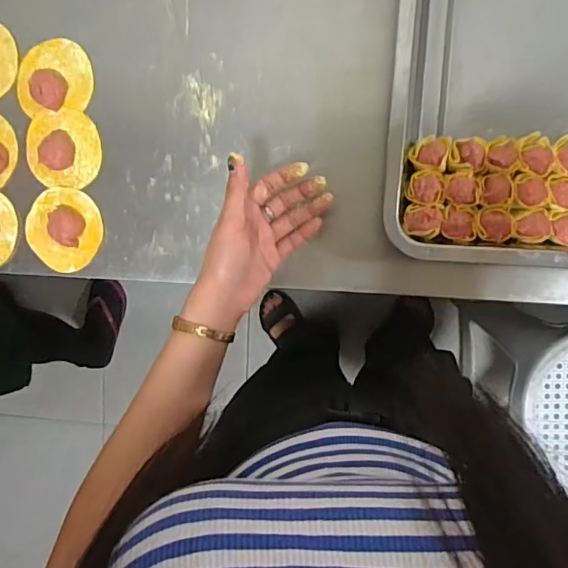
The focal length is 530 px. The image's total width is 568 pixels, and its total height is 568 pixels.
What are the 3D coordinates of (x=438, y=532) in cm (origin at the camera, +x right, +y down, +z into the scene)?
(6.1, 9.8, 20.3)

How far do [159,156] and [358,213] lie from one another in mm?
208

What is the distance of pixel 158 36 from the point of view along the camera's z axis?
52.7cm

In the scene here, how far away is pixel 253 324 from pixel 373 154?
883 mm

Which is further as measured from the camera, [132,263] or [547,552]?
[132,263]

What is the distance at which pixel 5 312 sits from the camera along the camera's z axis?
0.853 m

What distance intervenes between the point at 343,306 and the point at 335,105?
0.823 metres

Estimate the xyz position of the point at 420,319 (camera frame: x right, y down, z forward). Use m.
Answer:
(0.323, 0.083, 1.237)

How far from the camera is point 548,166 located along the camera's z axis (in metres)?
0.455

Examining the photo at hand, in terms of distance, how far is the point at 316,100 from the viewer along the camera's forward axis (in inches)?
20.06

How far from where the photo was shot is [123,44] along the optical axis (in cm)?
53.5

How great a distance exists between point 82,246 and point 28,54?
20.1 cm

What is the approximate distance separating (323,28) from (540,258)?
290 millimetres

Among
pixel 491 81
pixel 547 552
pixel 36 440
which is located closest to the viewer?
pixel 547 552

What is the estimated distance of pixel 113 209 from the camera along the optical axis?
21.52 inches

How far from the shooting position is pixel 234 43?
520mm

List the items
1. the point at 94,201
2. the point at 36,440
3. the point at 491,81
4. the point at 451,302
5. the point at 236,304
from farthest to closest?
1. the point at 36,440
2. the point at 451,302
3. the point at 94,201
4. the point at 491,81
5. the point at 236,304

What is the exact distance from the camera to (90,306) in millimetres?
1383

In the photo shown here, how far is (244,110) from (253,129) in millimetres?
21

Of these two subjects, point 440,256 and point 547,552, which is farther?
point 440,256

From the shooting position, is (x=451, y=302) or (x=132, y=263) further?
(x=451, y=302)

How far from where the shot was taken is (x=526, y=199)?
0.459 metres

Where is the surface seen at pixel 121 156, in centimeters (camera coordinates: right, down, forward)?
(-16.5, -13.0, 54.3)
